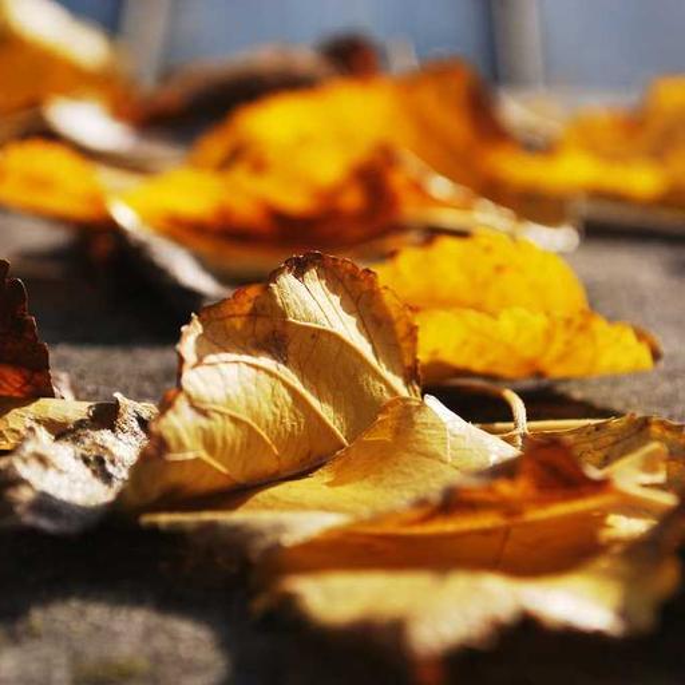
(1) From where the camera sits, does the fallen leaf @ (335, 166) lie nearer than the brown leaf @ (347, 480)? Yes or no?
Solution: No.
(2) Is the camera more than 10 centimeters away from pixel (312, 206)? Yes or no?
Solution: Yes.
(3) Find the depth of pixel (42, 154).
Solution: Pixel (42, 154) sits about 34.9 centimeters away.
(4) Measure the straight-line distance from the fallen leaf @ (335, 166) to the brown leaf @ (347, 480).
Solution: I get 17.6 centimeters.
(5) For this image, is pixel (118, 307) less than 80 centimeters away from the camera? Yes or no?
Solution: Yes.
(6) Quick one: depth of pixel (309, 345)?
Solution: It's about 23.0 centimeters away.
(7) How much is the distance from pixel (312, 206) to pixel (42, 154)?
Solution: About 5.7 centimeters apart.
